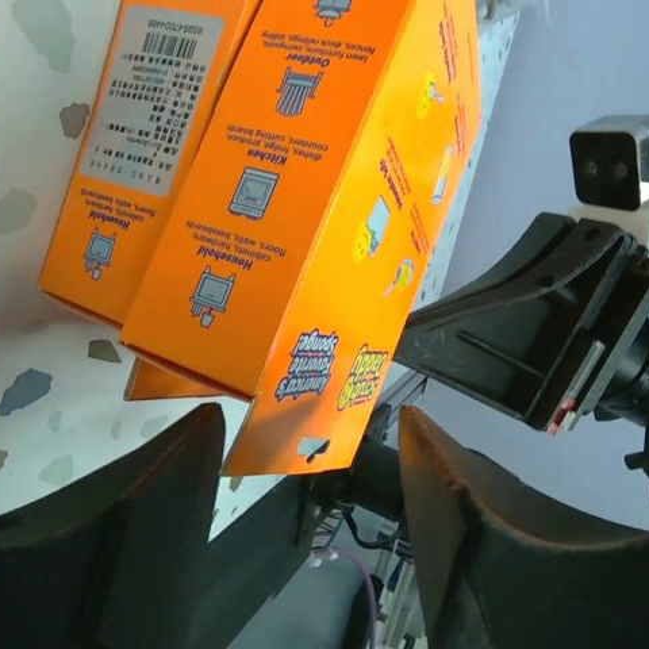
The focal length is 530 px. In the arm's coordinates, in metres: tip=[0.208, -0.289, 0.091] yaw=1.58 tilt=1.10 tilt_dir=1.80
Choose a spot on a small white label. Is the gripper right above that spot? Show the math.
Small white label: pixel (165, 47)
Spot straight below the gripper: (306, 414)
Error right in the picture ≈ 0.033 m (as if seen from straight overhead; perspective puts the point's pixel left of the landing spot)
Error up in the picture ≈ 0.083 m
Picture right, in the arm's axes = (cos(yaw), sin(yaw)) = (cos(1.58), sin(1.58)) = (-0.009, 1.000)
Picture up, in the arm's axes = (-sin(yaw), cos(yaw)) = (-1.000, -0.009)
Move = error right × picture right + error up × picture up = 0.033 × (-0.009, 1.000) + 0.083 × (-1.000, -0.009) = (-0.083, 0.032) m
Goal = tip + move = (0.208, -0.289) + (-0.083, 0.032) = (0.125, -0.257) m
Length of the move = √((-0.083)² + 0.032²) = 0.089 m
Lined up (within 0.02 m)? 0.089 ≥ 0.02, so no
